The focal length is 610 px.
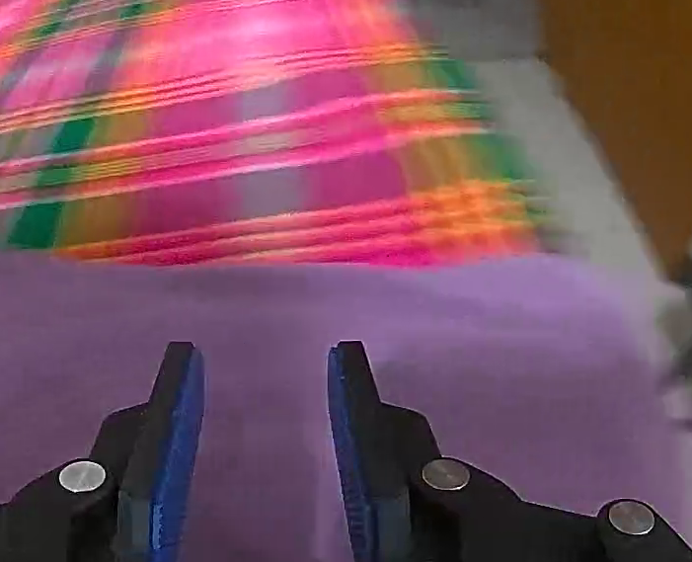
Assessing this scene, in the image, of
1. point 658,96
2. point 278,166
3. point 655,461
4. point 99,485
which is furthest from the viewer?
point 658,96

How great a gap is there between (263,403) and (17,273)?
10.6cm

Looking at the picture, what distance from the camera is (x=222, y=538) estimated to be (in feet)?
0.43

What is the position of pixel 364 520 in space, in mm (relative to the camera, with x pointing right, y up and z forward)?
(3, -32, 77)

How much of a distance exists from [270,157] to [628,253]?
1088mm

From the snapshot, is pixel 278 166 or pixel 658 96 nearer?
pixel 278 166

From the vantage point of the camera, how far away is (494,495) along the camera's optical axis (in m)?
0.08

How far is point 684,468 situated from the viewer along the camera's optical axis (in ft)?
0.43

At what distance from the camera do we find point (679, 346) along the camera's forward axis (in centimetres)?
97.4

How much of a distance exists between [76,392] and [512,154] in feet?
0.61

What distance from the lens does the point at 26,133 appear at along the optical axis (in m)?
0.30

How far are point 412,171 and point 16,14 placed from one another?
19.66 inches

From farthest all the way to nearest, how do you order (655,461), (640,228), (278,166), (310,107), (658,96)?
(640,228)
(658,96)
(310,107)
(278,166)
(655,461)

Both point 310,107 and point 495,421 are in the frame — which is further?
point 310,107

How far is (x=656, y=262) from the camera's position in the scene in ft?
3.69

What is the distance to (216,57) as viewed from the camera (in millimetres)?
343

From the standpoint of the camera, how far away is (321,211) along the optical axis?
22.6 centimetres

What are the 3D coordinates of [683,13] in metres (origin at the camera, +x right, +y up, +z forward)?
(0.596, 0.429, 0.857)

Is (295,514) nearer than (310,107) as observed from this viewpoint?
Yes

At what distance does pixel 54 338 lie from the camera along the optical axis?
17.2 cm

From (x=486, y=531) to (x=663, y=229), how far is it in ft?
3.95

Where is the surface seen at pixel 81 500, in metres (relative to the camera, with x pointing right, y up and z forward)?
(-0.033, -0.030, 0.071)

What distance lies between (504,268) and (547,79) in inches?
67.44
